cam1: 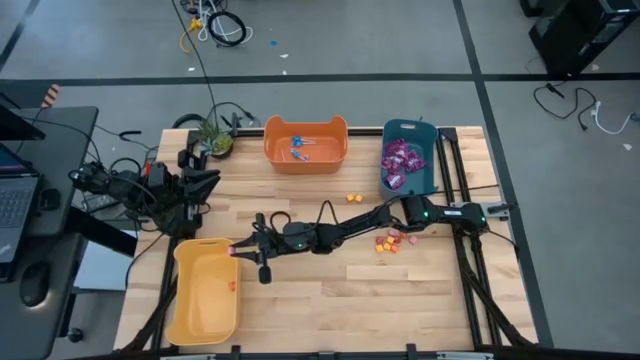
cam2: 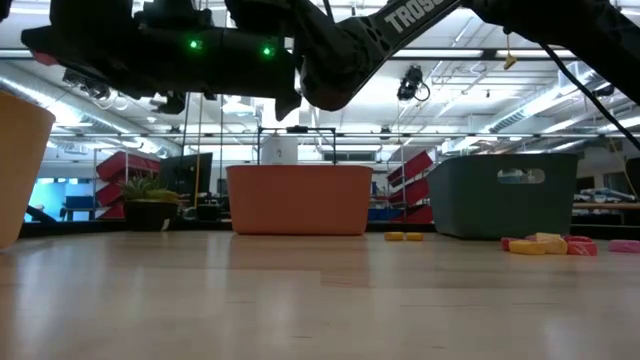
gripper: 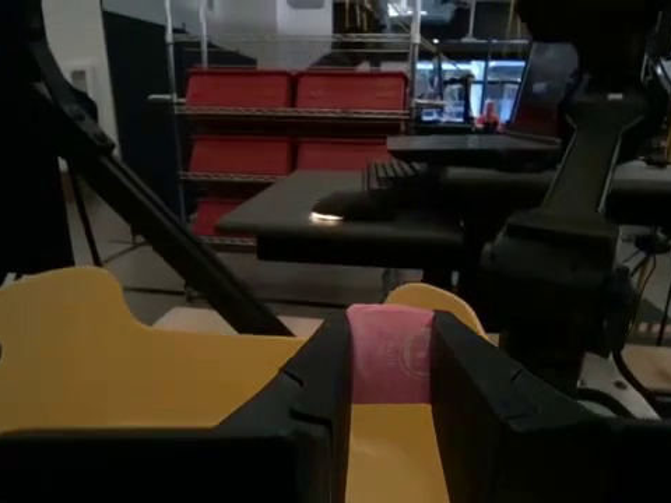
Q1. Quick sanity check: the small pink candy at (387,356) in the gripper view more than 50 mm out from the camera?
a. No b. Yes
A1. b

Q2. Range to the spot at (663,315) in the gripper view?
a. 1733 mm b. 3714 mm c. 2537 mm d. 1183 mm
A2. c

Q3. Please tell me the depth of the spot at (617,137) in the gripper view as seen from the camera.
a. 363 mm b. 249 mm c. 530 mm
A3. a

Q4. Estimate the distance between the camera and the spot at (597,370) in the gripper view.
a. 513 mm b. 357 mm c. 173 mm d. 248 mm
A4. b

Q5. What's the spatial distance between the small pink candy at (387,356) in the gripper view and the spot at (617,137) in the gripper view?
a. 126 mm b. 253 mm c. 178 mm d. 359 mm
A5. d

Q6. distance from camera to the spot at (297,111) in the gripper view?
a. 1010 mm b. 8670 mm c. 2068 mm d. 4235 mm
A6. c

